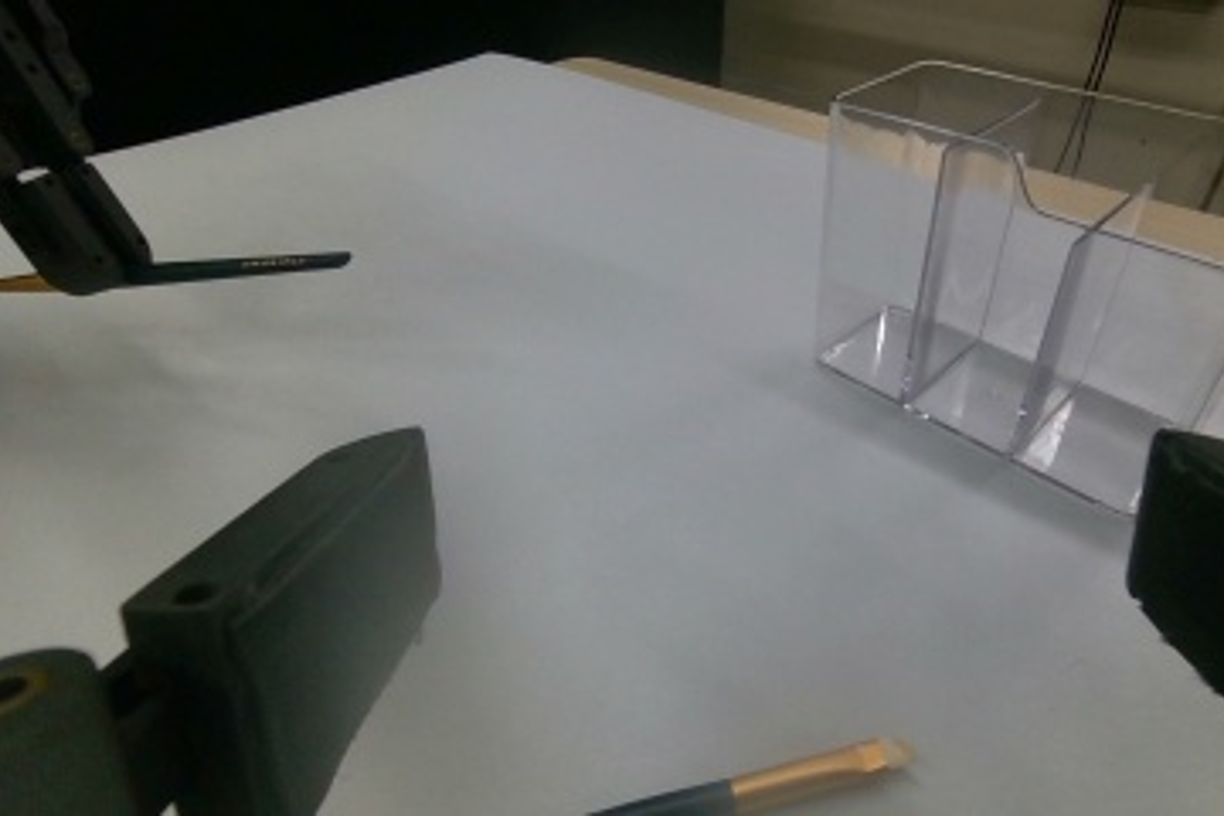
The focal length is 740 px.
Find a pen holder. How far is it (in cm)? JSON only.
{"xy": [1065, 226], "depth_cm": 19.3}
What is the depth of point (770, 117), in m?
0.57
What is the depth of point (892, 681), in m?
0.18
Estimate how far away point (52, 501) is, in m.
0.24
